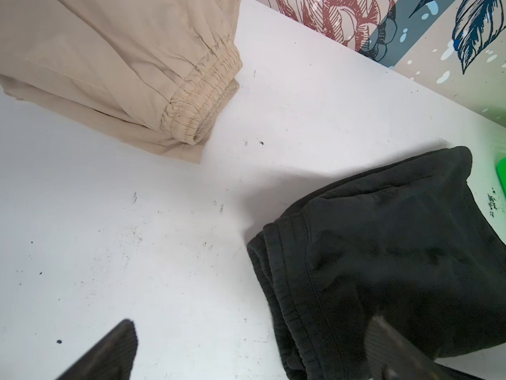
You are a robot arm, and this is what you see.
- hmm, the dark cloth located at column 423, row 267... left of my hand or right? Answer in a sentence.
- The dark cloth located at column 423, row 267 is positioned to the gripper's right.
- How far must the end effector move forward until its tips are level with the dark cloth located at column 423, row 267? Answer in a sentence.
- In the pointing direction, the distance still to close between the jaws and the dark cloth located at column 423, row 267 is 7.5in.
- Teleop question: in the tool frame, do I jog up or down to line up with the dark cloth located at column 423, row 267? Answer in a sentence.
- For pointing at the dark cloth located at column 423, row 267, the required vertical shift in the end effector's frame is down.
